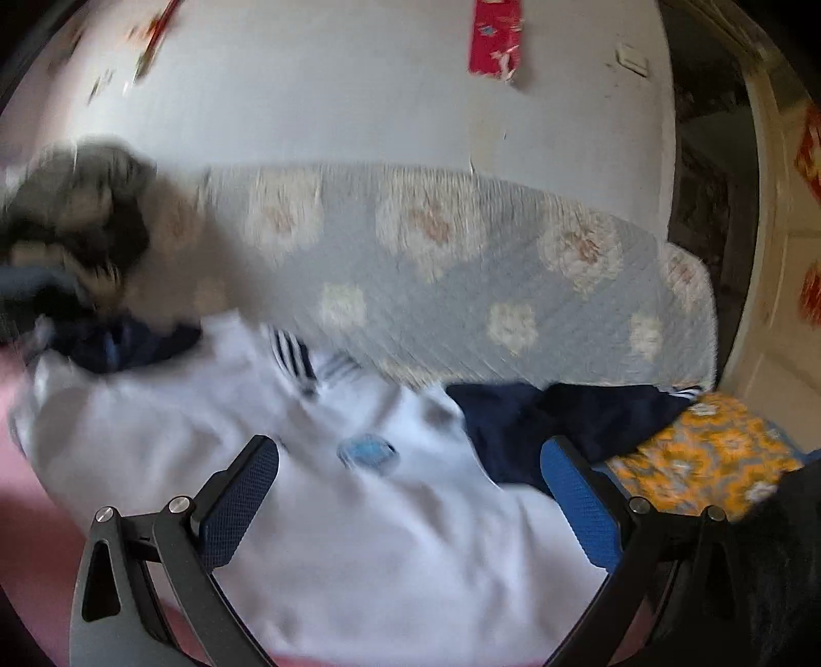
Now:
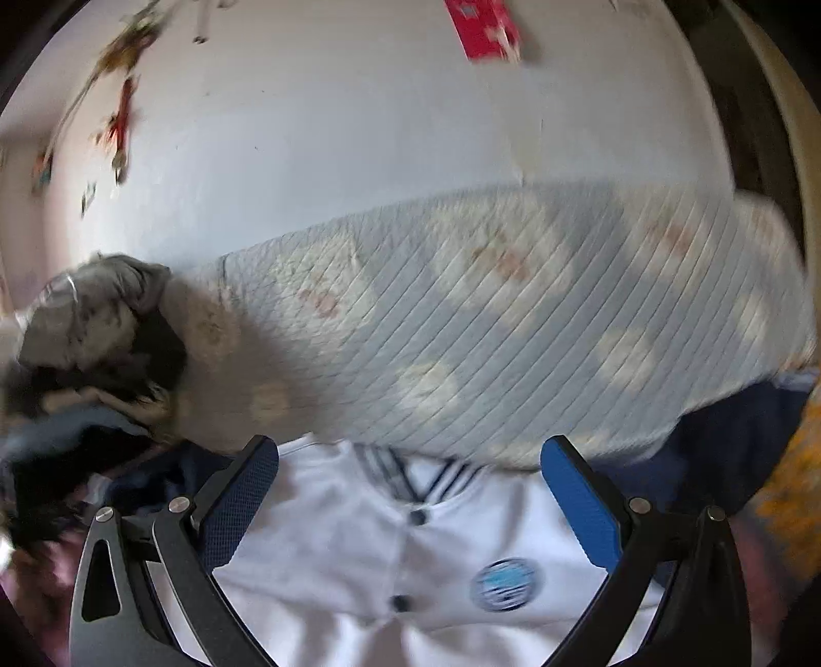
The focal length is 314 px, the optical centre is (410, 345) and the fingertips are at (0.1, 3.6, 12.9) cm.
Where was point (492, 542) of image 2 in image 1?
[363, 422]
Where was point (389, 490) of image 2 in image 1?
[290, 367]
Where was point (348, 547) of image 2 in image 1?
[245, 398]
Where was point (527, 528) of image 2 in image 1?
[393, 418]
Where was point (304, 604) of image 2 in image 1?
[202, 429]
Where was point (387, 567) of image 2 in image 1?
[273, 418]
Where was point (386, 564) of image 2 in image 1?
[273, 416]
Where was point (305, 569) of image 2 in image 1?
[207, 407]
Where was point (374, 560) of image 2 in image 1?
[264, 411]
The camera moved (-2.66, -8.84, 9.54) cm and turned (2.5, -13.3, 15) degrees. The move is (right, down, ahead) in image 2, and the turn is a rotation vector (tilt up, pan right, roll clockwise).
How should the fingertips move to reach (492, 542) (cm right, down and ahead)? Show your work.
Same point in image 1: (363, 422)
Lens distortion: too large to triangulate
Estimated depth ≈ 26.1 cm
Right of the camera ≈ 8.2 cm
Down from the camera ≈ 19.7 cm
Offset = (right, down, depth) - fingertips = (8.2, 19.7, 26.1) - (0.1, 3.6, 12.9) = (8.1, 16.1, 13.2) cm
Would closing now pinch that exact spot? no
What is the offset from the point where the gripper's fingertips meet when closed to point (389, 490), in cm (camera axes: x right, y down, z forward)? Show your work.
Same point in image 1: (290, 367)
Lens distortion: too large to triangulate
Estimated depth ≈ 33.3 cm
Right of the camera ≈ -2.5 cm
Down from the camera ≈ 16.7 cm
Offset = (right, down, depth) - fingertips = (-2.5, 16.7, 33.3) - (0.1, 3.6, 12.9) = (-2.6, 13.1, 20.4) cm
Would closing now pinch that exact spot? no
